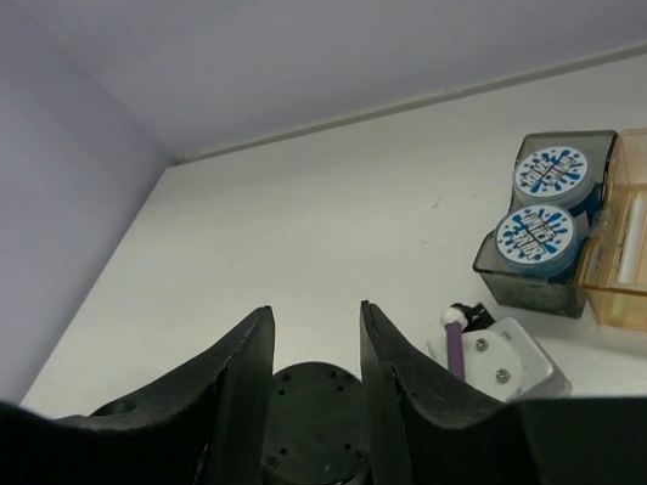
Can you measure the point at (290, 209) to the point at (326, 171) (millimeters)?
Between the point at (290, 209) and the point at (326, 171), the distance is 78 millimeters.
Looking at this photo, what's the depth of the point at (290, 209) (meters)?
The estimated depth of the point at (290, 209) from the camera is 0.696 meters.
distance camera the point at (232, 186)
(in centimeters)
The point at (232, 186) has a depth from the camera of 82.2 centimeters.
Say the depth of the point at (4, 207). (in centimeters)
The camera is separated from the point at (4, 207) by 79.1 centimeters.
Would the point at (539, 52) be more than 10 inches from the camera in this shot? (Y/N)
Y
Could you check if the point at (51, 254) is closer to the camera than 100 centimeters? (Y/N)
Y
